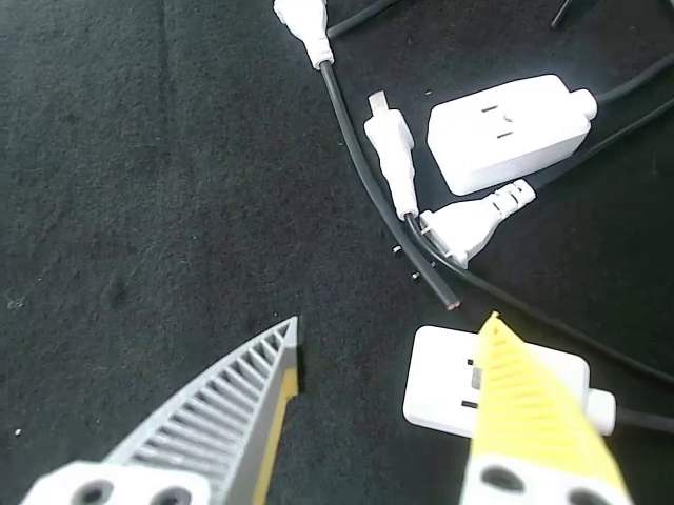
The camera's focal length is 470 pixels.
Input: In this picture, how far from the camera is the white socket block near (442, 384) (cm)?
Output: 13.8 cm
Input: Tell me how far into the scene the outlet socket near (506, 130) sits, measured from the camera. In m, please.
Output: 0.159 m
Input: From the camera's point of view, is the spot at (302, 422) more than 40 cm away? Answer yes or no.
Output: no
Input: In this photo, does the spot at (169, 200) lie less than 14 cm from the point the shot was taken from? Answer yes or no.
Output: no
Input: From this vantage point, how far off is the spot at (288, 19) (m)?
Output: 0.217 m
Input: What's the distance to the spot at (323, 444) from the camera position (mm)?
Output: 155 mm
